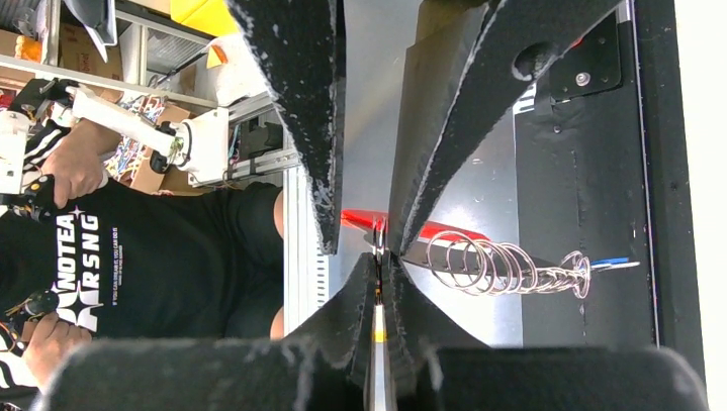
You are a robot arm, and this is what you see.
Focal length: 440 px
(1) Which one is less deep in the scene, the spot at (708, 371) or the spot at (232, 311)? Tell me briefly.
Solution: Should be the spot at (708, 371).
(2) Tell me if the spot at (666, 121) is beyond 200 mm from the camera.
Solution: yes
(3) depth from camera for the spot at (29, 1)
Tell me briefly.
Solution: The camera is 2027 mm from the spot at (29, 1).
(4) How far from the spot at (407, 208) is the spot at (29, 1)? Tell me briefly.
Solution: They're about 2603 mm apart.
(5) Compute the depth of the spot at (407, 208) in camera coordinates. Tell me briefly.
Solution: I'd estimate 118 mm.
(6) Would you say the spot at (450, 209) lies more than 1000 mm from where the camera is?
Solution: no
